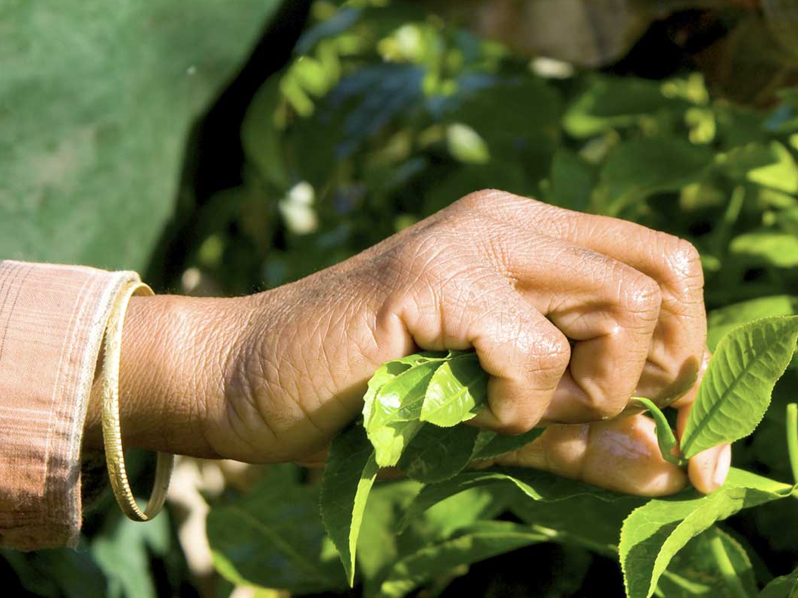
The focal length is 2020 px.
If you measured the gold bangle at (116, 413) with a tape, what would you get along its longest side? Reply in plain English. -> A ruler laid along the gold bangle at (116, 413) would read about 7 cm.
